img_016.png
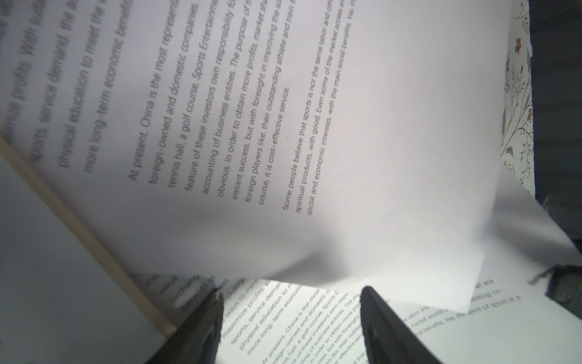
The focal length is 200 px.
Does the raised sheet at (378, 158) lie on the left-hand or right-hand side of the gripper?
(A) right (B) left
A
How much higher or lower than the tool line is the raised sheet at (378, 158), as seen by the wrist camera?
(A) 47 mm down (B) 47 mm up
B
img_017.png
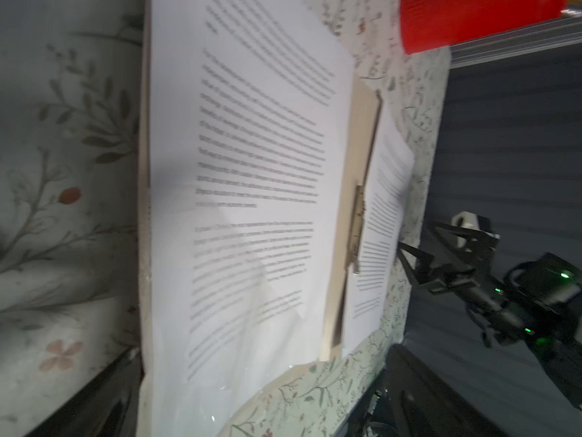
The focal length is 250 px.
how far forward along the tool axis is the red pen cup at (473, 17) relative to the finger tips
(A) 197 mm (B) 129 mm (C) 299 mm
C
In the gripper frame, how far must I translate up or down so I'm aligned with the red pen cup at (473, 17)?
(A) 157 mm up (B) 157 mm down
A
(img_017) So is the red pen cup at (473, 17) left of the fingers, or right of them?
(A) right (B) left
A
